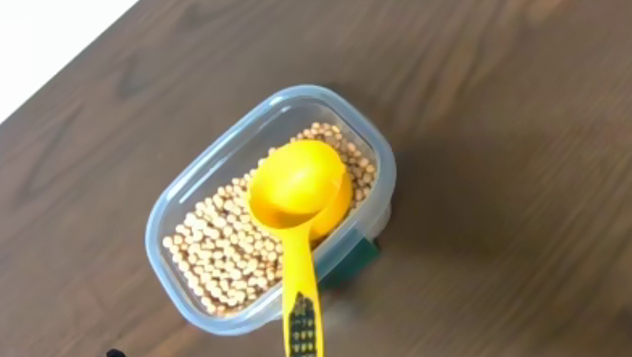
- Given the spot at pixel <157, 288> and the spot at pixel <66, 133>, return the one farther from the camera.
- the spot at pixel <66, 133>
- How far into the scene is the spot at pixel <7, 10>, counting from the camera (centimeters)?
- 52.6 centimetres
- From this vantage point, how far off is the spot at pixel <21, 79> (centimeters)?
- 57.2 centimetres
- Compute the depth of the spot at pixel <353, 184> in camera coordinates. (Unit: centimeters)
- 32.7 centimetres
